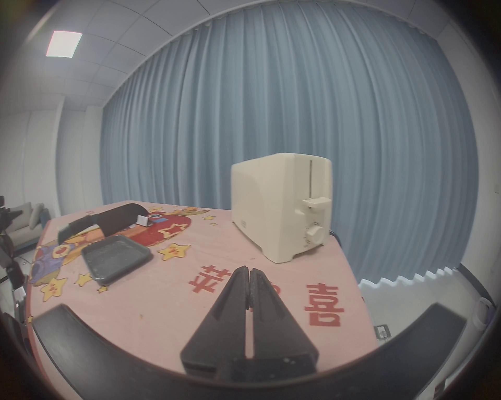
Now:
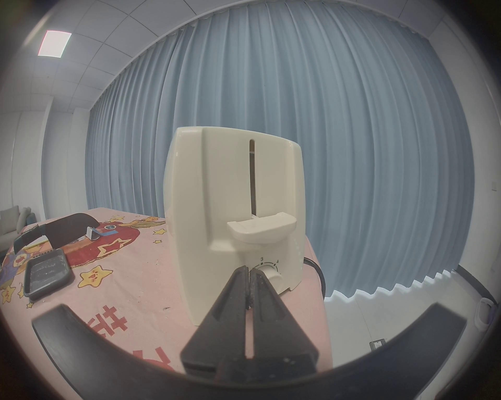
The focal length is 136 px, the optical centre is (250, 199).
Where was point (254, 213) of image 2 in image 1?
[309, 197]
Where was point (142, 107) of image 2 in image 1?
[162, 105]
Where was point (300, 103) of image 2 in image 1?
[316, 107]
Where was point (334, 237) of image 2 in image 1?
[344, 228]
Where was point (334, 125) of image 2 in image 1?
[345, 128]
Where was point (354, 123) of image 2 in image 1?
[363, 126]
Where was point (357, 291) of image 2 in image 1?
[362, 280]
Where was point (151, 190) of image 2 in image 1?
[174, 184]
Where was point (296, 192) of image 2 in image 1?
[327, 187]
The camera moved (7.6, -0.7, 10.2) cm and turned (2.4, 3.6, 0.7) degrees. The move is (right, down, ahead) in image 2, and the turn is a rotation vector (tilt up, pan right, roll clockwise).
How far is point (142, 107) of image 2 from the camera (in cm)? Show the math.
In image 1: (162, 105)
Lens distortion: too large to triangulate
Estimated depth ≈ 100.5 cm
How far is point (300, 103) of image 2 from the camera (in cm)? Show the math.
In image 1: (316, 107)
Lens distortion: too large to triangulate
Estimated depth ≈ 65.3 cm
